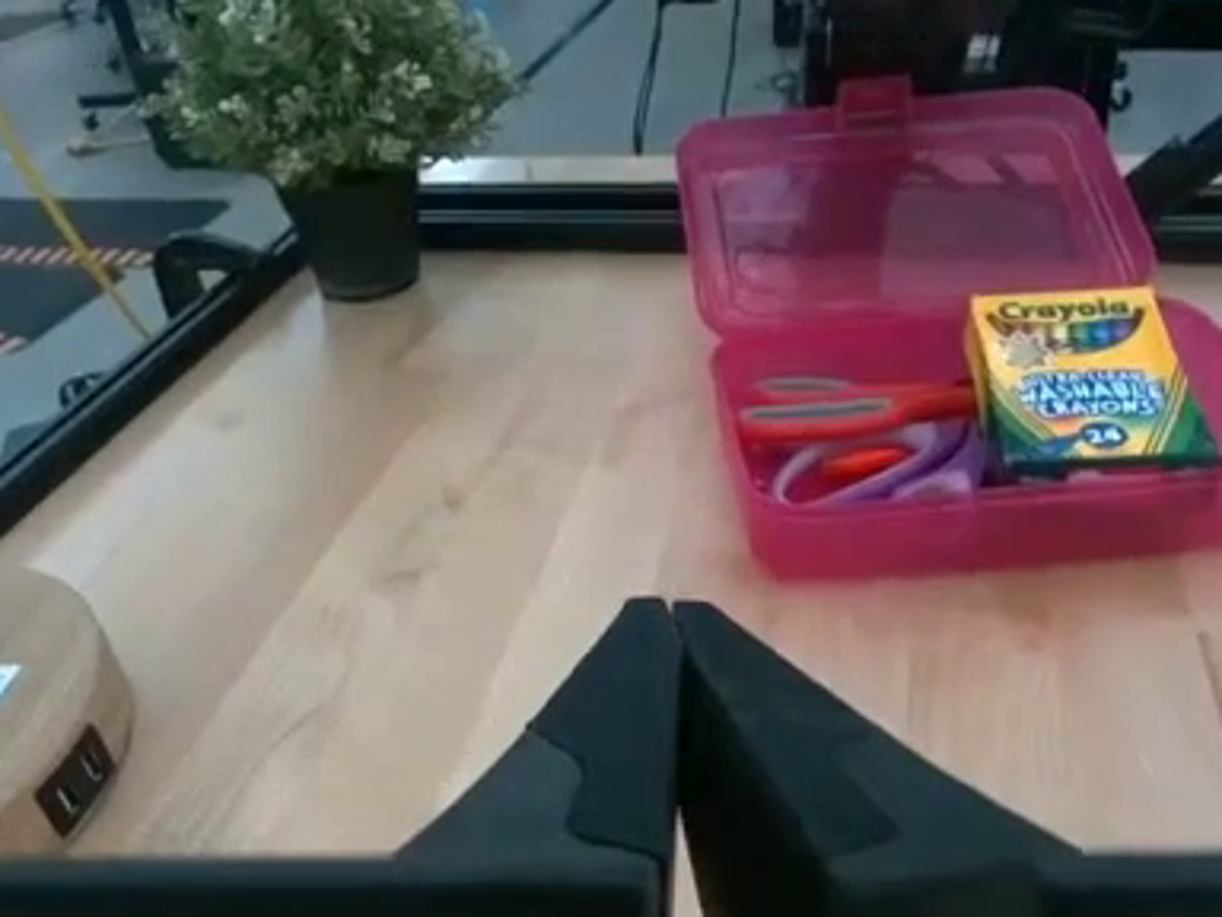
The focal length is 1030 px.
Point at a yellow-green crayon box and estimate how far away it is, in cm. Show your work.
Location: (1086, 399)
Edges: (977, 388), (1184, 373)
Apparent size = √((1184 - 977)² + (388 - 373)²) = 208 px
Physical size ≈ 7.5 cm
Depth = focal length · physical size / apparent size = 1030 · 7.5 / 208 = 37.1 cm
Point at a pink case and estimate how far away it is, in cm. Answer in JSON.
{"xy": [873, 208], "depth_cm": 52.1}
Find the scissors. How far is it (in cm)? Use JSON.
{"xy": [809, 412], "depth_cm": 42.3}
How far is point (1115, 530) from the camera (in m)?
0.370
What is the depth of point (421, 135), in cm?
53.9
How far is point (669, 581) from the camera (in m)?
0.396
